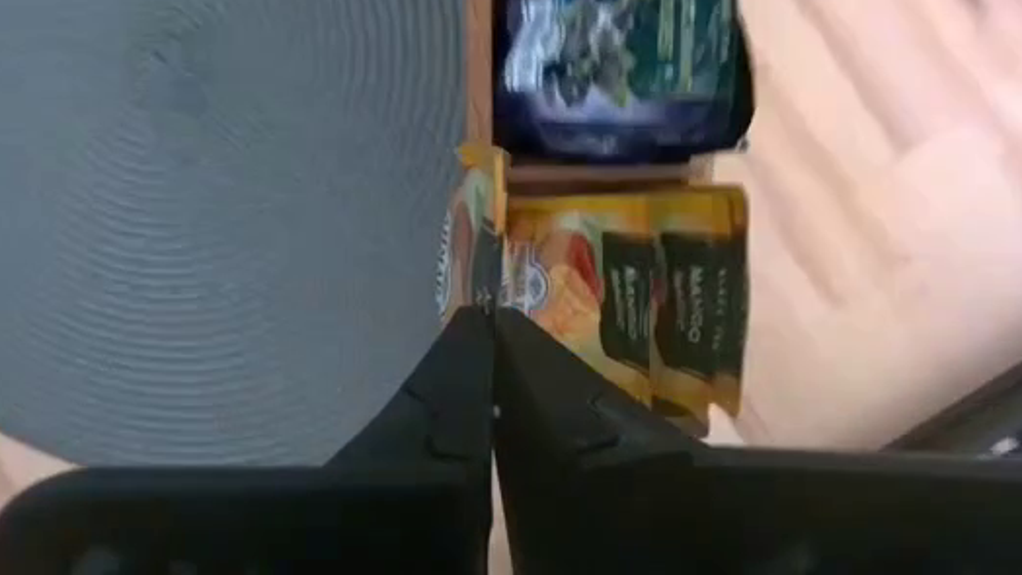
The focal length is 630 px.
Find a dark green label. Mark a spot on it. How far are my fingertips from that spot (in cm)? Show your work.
Where the fingertips would meet: pixel (487, 336), depth ~ 10.9 cm
Dark green label: pixel (628, 252), depth ~ 19.4 cm
Ahead = object depth - fingertip depth = 19.4 - 10.9 = 8.5 cm
Right of the fingertips ~ 5.2 cm
Down from the fingertips ~ -1.1 cm
Straight-line distance = sqrt(ahead**2 + right**2 + down**2) = sqrt(8.5**2 + 5.2**2 + (-1.1)**2) = 10.0 cm
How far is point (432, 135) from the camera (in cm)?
25.6
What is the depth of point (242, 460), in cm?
27.2
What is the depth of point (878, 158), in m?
0.241
